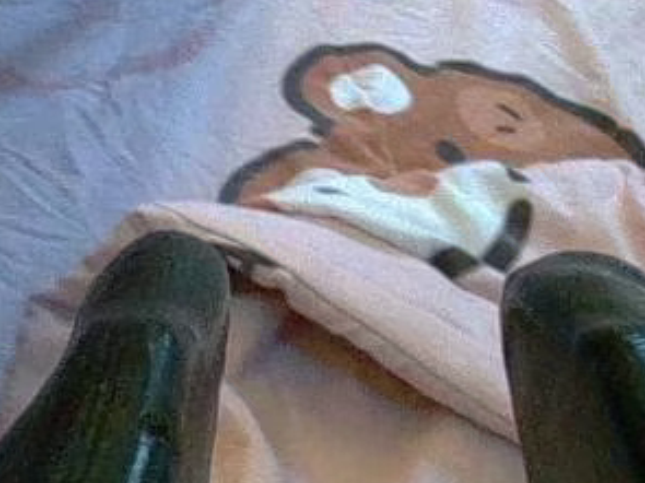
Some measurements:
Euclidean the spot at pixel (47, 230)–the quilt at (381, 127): 16 centimetres
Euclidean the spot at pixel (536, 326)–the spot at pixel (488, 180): 27 centimetres
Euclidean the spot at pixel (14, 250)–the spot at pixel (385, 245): 14 centimetres
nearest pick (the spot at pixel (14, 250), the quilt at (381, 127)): the spot at pixel (14, 250)
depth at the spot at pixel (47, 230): 33 centimetres
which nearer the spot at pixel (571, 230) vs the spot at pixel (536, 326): the spot at pixel (536, 326)
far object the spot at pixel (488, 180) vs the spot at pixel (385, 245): the spot at pixel (488, 180)
